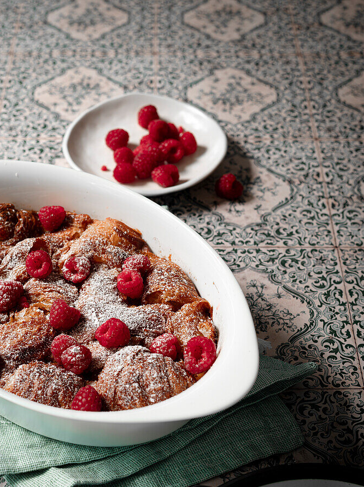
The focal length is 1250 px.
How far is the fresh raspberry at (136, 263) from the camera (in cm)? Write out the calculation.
Opposite edges: (124, 260), (150, 268)
True span ≈ 2.1 cm
Span in pixels = √((150 - 124)² + (268 - 260)²) = 27 px
Depth = focal length × true span / span in pixels = 1250 × 2.1 / 27 = 97.2 cm
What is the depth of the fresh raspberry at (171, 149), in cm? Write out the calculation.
Opposite edges: (167, 139), (176, 162)
True span ≈ 2.3 cm
Span in pixels = √((176 - 167)² + (162 - 139)²) = 25 px
Depth = focal length × true span / span in pixels = 1250 × 2.3 / 25 = 115.0 cm
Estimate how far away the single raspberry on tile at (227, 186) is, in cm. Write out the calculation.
Opposite edges: (215, 186), (243, 187)
True span ≈ 2.5 cm
Span in pixels = √((243 - 215)² + (187 - 186)²) = 28 px
Depth = focal length × true span / span in pixels = 1250 × 2.5 / 28 = 111.6 cm
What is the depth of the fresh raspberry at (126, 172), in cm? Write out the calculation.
Opposite edges: (112, 173), (136, 173)
True span ≈ 2.0 cm
Span in pixels = 136 - 112 = 24 px
Depth = focal length × true span / span in pixels = 1250 × 2.0 / 24 = 104.2 cm
